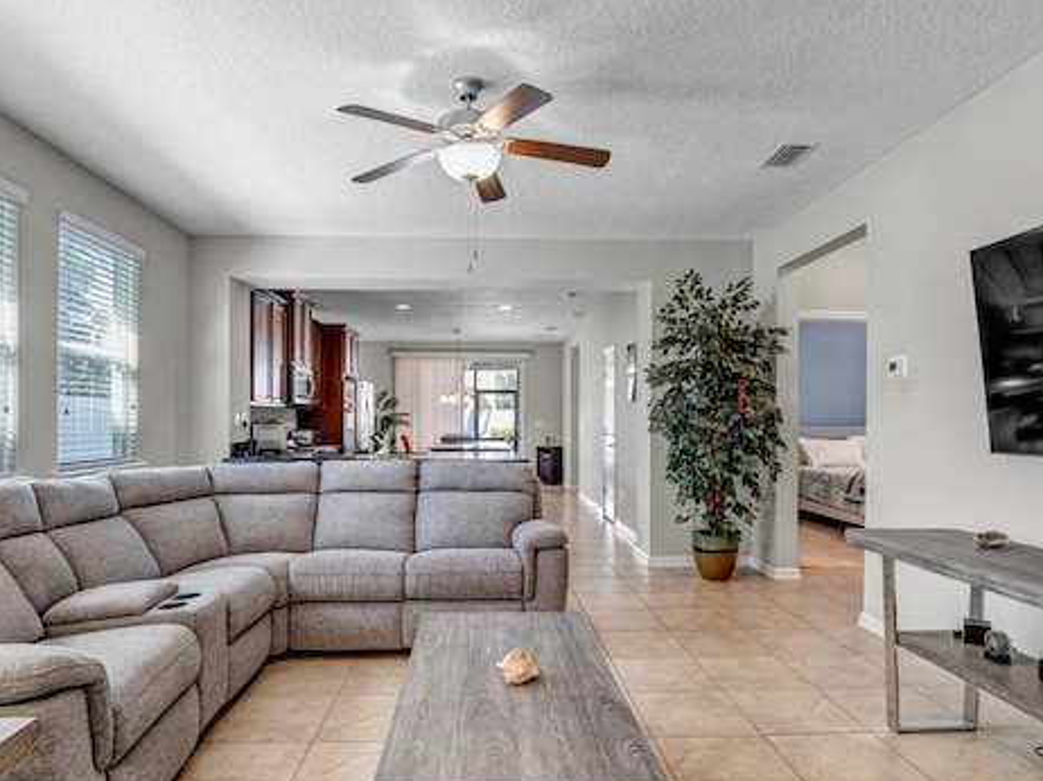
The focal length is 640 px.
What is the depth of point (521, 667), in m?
1.872
